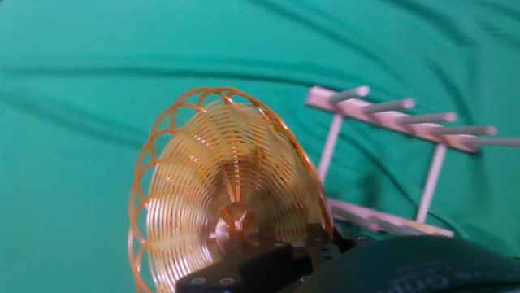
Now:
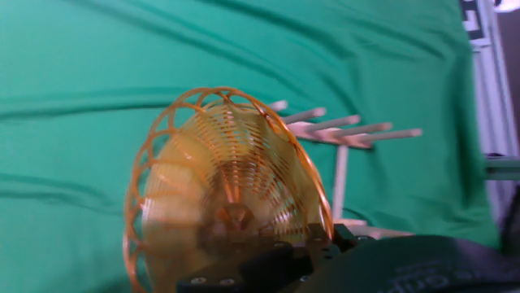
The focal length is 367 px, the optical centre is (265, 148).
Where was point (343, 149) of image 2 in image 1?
[440, 149]
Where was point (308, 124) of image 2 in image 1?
[401, 116]
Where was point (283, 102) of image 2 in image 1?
[366, 89]
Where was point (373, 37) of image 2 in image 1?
[504, 25]
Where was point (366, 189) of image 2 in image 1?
[460, 196]
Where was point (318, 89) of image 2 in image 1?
[423, 78]
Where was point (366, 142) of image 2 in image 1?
[470, 145]
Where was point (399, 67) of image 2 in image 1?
out of view
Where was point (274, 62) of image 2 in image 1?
[376, 43]
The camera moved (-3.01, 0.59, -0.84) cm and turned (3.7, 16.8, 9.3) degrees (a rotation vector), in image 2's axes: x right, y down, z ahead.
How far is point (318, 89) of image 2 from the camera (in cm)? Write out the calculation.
Same point in image 1: (423, 78)
Lens distortion: small
With the camera's turn undone = (423, 78) rotated by (-3.7, -16.8, -9.3) degrees = (296, 92)
Shift in x = 296 − 318 = -22 px
Pixels from centre = 296 − 265 = 31 px
Depth = (focal length × move right − pixels from centre × move ahead) / shift = (367 × (-3.01) − 31 × (-0.84)) / (-22) = (-1104.67 − (-26.04)) / (-22) = -1078.63 / (-22) = 49.0 cm
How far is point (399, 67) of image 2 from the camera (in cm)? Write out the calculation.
Same point in image 1: out of view, so can't triangulate
Estimated depth ≈ 54.0 cm
